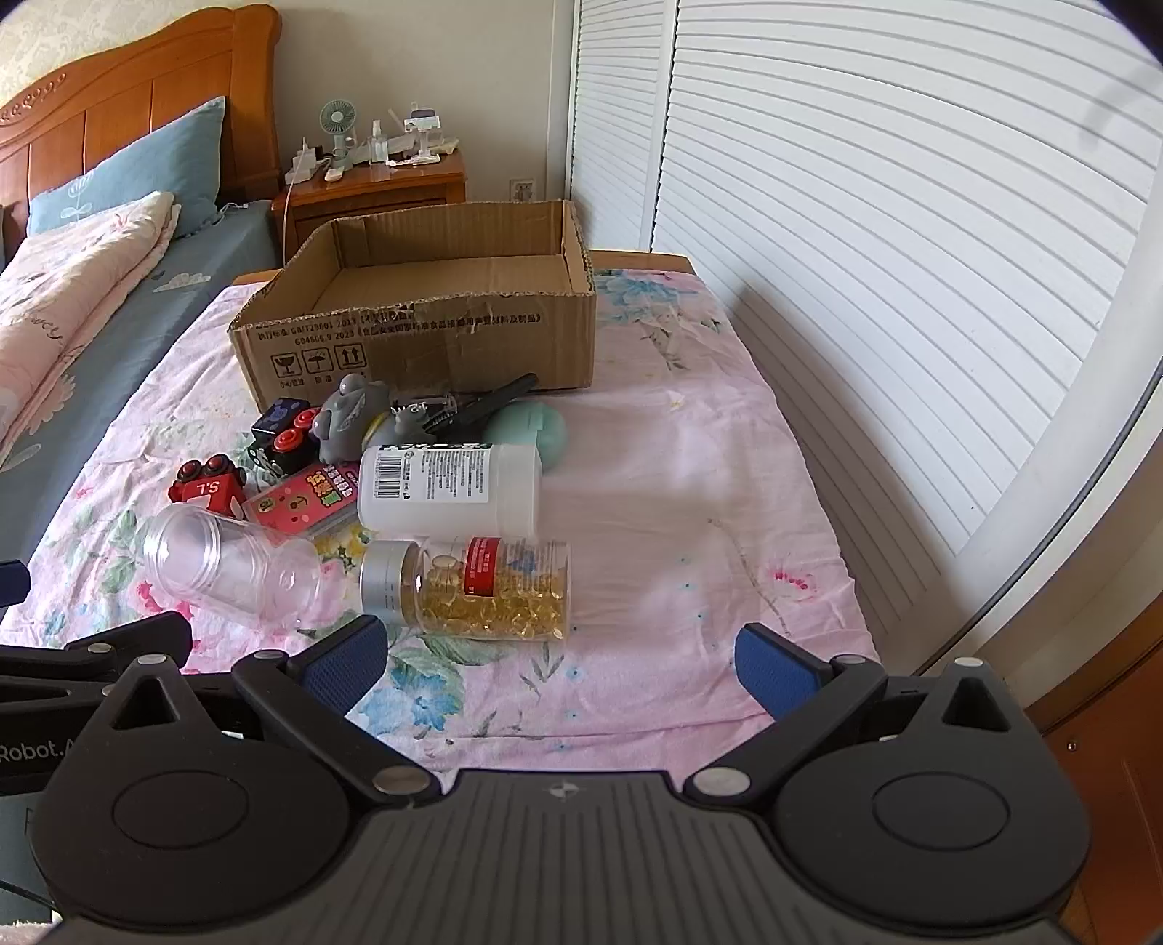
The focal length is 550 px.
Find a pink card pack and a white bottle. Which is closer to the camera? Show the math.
Pink card pack: pixel (308, 501), depth ≈ 29.0 cm
White bottle: pixel (451, 493), depth ≈ 23.5 cm
Compare the depths: 23.5 < 29.0
Closer: white bottle
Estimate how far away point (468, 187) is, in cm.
142.9
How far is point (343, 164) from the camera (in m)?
1.12
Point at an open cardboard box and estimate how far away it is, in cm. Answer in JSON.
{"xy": [428, 342], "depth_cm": 33.2}
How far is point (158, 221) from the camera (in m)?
0.81
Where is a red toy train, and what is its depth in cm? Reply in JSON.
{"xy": [211, 491], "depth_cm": 27.0}
